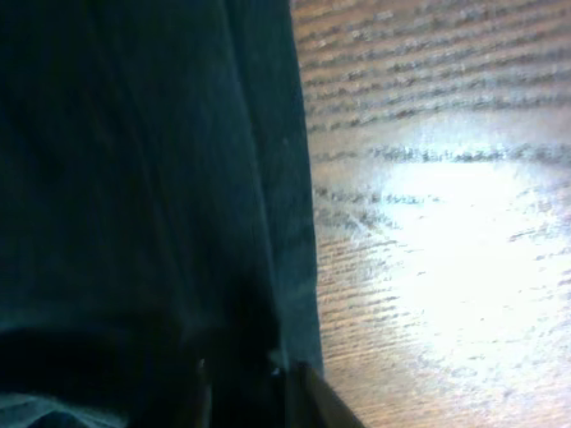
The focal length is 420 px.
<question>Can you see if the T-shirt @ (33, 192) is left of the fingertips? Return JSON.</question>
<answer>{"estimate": true}</answer>
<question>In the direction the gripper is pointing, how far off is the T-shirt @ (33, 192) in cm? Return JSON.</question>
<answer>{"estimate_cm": 0.8}</answer>
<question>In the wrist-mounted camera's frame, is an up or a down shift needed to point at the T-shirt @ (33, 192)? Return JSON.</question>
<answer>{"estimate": "up"}</answer>
